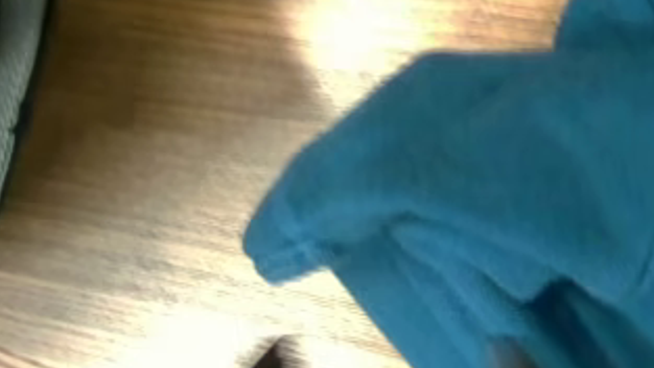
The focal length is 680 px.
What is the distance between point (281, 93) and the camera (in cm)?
20.7

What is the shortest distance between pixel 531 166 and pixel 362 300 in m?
0.064

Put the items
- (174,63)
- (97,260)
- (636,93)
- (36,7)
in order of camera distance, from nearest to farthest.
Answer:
(636,93), (36,7), (174,63), (97,260)

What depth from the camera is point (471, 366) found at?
0.605ft

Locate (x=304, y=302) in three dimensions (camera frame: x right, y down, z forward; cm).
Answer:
(-0.6, 3.6, 21.2)

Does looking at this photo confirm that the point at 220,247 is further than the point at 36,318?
No

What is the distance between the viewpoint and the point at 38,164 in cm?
24.7

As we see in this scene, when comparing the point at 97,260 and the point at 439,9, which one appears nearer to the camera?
the point at 439,9

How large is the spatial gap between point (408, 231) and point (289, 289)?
2.04 inches

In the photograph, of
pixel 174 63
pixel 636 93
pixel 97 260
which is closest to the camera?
pixel 636 93

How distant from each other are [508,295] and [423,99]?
5.6cm

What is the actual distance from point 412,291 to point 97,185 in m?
0.116

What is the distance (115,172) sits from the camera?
234mm

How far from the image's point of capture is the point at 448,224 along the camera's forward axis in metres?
0.170

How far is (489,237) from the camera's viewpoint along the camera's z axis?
165 millimetres

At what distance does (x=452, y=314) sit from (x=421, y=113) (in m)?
0.054

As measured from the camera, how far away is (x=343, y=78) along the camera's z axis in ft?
0.650

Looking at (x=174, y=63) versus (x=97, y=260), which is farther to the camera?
(x=97, y=260)

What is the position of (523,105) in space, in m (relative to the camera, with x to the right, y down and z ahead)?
(0.049, -0.020, 0.164)

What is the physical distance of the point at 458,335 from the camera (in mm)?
183

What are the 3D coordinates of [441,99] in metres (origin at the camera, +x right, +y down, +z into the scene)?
(0.031, -0.022, 0.177)

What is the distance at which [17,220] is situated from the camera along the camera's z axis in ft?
0.831
